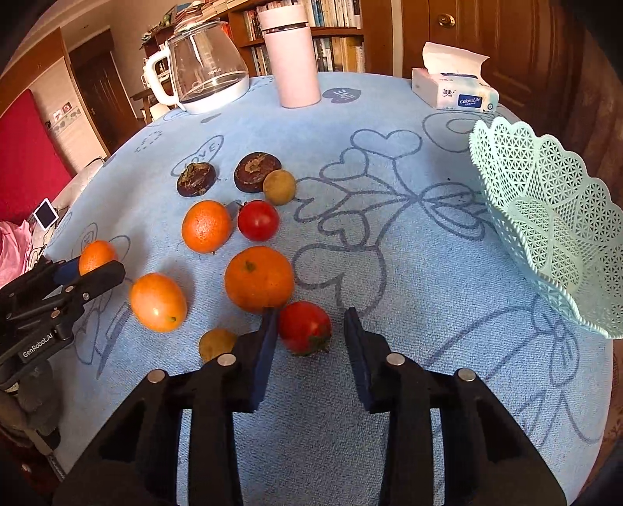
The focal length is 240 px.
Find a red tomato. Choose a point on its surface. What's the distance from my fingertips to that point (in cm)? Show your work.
Where the fingertips would meet: at (311, 320), depth ≈ 12.9 cm
Red tomato: at (305, 327), depth ≈ 11.0 cm
Forward = object depth - fingertip depth = 11.0 - 12.9 = -1.9 cm
Right of the fingertips ≈ -0.3 cm
Down from the fingertips ≈ -0.2 cm
Distance = √(forward² + right² + down²) = √((-1.9)² + (-0.3)² + (-0.2)²) = 1.9 cm
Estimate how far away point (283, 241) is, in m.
0.17
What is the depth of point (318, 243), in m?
0.16
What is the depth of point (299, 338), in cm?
11.0
